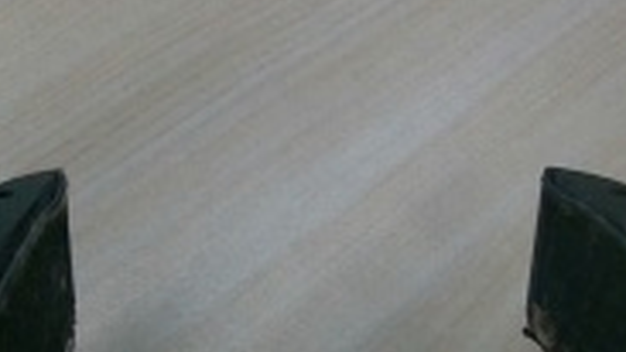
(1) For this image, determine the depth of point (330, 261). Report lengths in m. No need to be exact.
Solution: The distance from the camera to point (330, 261) is 0.13 meters.
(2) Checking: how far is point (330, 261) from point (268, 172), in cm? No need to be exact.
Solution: From point (330, 261) to point (268, 172) it is 2 centimeters.
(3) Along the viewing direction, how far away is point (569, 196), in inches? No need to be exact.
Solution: Along the camera's viewing axis, point (569, 196) is 4 inches out.
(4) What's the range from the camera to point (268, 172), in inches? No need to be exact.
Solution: In this image, the depth of point (268, 172) is roughly 5 inches.
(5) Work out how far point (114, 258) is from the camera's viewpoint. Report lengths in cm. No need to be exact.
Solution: In camera coordinates, point (114, 258) has a depth of 12 centimeters.
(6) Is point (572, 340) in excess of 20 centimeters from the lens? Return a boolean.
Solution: False
